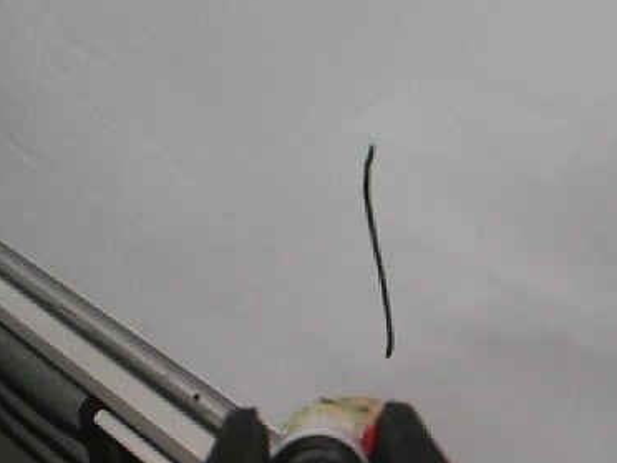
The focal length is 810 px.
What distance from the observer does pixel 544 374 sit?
0.21 meters

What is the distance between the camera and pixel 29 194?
0.37 meters

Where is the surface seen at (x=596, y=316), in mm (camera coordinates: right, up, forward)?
(67, -20, 187)

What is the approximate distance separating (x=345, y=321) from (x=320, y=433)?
0.15 meters

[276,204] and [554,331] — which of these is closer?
[554,331]

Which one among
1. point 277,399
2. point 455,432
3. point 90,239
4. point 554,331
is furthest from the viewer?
point 90,239

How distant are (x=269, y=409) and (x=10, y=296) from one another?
21.6cm

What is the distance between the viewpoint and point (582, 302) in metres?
0.19

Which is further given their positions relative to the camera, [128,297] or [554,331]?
[128,297]

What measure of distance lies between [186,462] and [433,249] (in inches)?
9.19

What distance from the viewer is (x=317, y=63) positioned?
20.7 cm

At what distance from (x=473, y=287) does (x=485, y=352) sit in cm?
2.1

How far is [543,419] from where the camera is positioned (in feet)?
0.71

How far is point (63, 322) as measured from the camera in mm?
441

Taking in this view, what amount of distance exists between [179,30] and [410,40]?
81 mm

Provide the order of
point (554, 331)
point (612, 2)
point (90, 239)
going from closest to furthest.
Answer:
point (612, 2) → point (554, 331) → point (90, 239)

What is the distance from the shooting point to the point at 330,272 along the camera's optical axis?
247 millimetres

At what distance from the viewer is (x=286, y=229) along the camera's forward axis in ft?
0.82

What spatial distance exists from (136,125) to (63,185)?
76 mm

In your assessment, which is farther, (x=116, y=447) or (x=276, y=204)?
(x=116, y=447)

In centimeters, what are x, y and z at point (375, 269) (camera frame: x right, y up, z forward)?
(1.9, -1.1, 23.2)

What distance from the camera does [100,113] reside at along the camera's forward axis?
0.29 metres

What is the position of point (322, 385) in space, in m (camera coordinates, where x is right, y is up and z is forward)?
(0.005, -0.054, 0.282)
